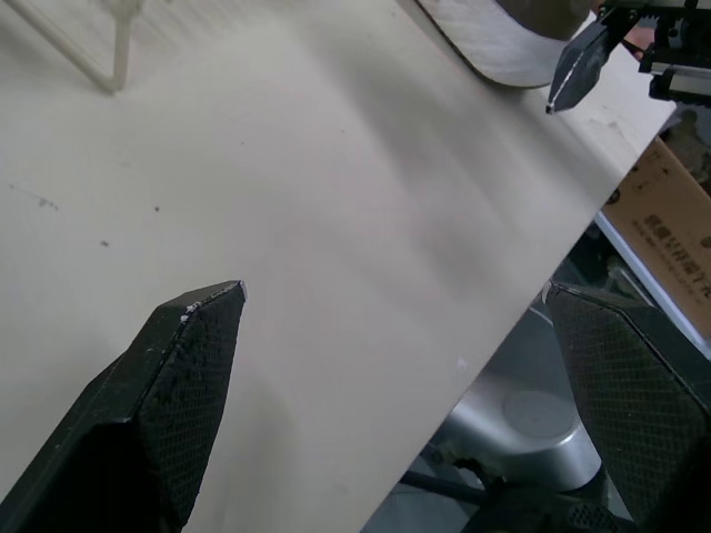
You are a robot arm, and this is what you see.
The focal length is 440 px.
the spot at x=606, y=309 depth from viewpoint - 8.0 cm
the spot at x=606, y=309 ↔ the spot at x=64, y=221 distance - 14.1 cm
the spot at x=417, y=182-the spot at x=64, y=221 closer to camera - The spot at x=64, y=221
